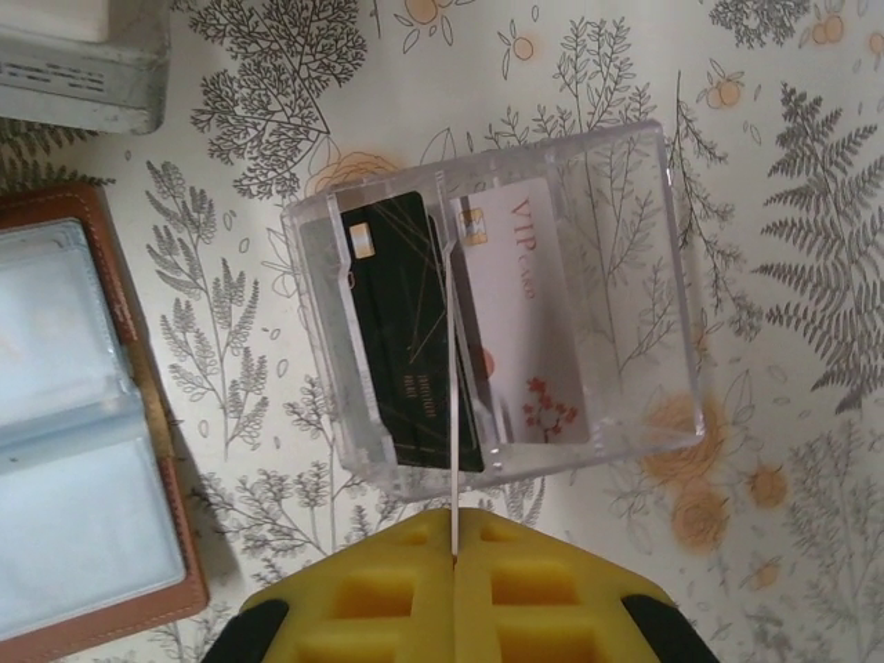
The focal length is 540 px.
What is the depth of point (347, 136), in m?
0.20
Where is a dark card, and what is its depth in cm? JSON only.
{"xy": [397, 272], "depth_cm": 17.5}
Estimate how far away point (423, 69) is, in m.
0.20
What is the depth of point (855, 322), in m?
0.26
